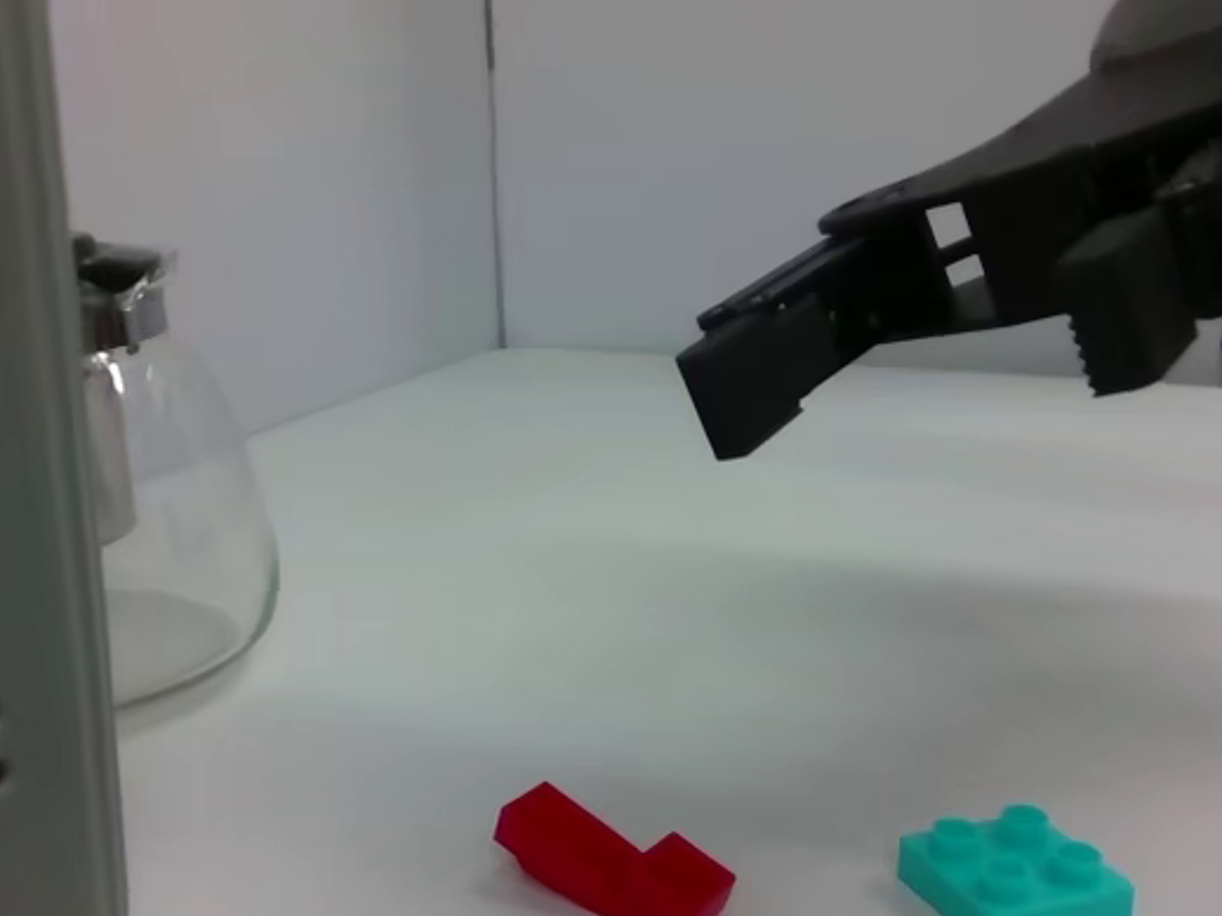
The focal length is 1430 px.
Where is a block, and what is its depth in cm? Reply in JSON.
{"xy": [615, 860], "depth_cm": 29.0}
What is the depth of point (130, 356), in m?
0.388
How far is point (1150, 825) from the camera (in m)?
0.316
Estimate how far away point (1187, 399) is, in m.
0.674
